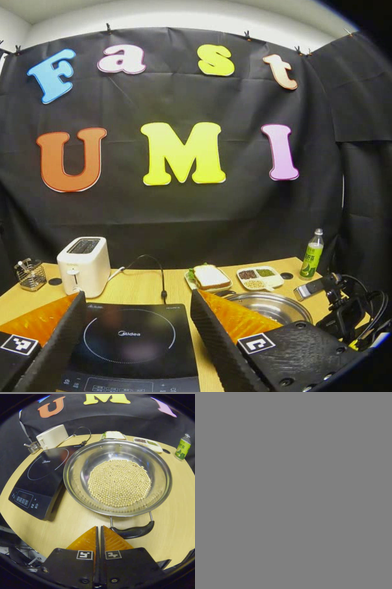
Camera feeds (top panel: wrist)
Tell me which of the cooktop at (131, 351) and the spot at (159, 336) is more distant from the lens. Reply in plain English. Measured from the camera, the farther of the cooktop at (131, 351) and the spot at (159, 336) is the spot at (159, 336).
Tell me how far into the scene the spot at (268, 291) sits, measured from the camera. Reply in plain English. From where the picture was taken, the spot at (268, 291) is about 53.4 centimeters away.
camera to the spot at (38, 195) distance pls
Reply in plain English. The z-distance from the camera to the spot at (38, 195) is 65.0 centimeters.
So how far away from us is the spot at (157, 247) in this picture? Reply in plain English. Along the camera's viewing axis, the spot at (157, 247) is 76.7 centimeters out.
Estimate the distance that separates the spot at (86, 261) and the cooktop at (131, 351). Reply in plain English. The direct distance between the spot at (86, 261) and the cooktop at (131, 351) works out to 30.1 centimeters.
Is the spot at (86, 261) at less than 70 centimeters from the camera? Yes
